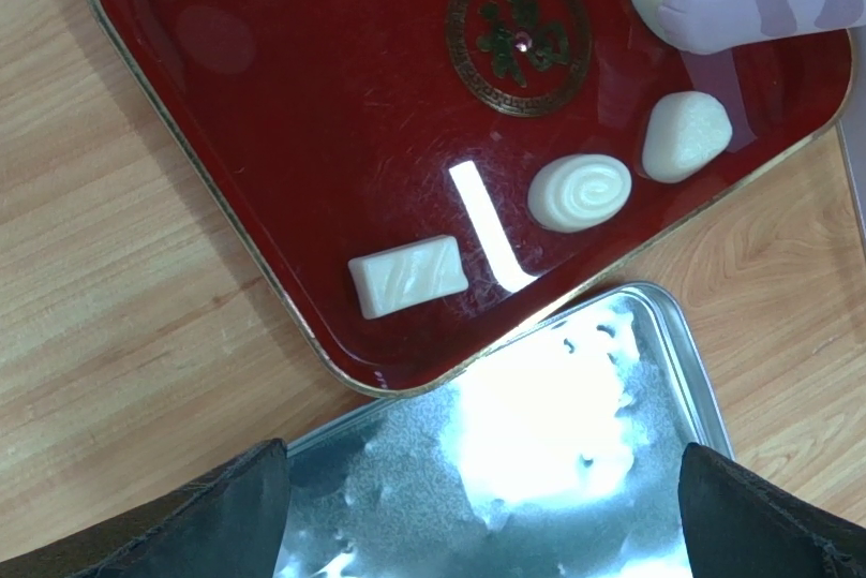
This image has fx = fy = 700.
lateral move to align with the red tray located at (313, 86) (centimetres; use signs: + is right)	-5.7
the red tray z-depth (centimetres)	22.5
